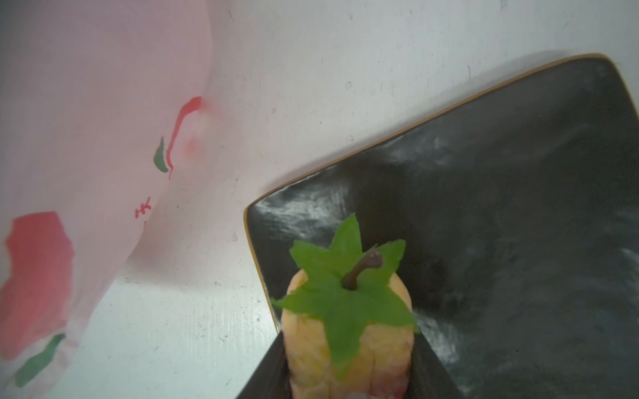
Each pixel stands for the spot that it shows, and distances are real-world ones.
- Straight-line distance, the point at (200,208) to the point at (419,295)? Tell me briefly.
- roughly 5.9 in
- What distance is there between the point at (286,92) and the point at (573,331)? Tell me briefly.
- My estimate is 7.6 in.
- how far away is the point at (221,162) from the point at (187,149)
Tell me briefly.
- About 1.2 in, straight-line.
